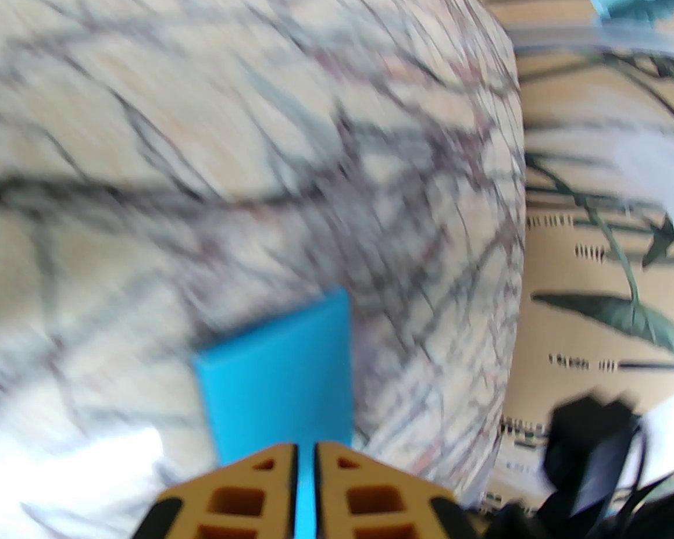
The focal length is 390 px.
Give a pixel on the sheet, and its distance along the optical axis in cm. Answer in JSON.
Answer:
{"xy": [278, 379], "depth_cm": 17.4}

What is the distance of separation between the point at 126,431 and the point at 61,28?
150 mm

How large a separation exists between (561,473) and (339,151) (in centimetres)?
19.3

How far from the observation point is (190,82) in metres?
0.127

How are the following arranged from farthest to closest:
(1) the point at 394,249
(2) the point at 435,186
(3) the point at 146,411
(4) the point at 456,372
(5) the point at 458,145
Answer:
1. (4) the point at 456,372
2. (5) the point at 458,145
3. (2) the point at 435,186
4. (1) the point at 394,249
5. (3) the point at 146,411

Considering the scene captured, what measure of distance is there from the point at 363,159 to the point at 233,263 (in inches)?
3.94

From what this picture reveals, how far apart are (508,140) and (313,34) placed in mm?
352

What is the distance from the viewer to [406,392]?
0.289 m

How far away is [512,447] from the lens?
2.146ft

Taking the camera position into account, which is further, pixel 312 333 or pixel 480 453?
pixel 480 453

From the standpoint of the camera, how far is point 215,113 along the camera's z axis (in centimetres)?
13.8

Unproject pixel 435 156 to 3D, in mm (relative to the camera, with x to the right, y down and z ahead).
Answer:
(75, -84, 278)

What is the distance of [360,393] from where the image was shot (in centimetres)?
23.9

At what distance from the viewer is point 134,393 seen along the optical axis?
125 mm

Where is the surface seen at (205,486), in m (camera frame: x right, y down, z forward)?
(-0.025, 0.043, 0.064)

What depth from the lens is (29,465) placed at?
9.0cm

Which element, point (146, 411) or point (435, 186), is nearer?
point (146, 411)

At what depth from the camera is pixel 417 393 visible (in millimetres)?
304
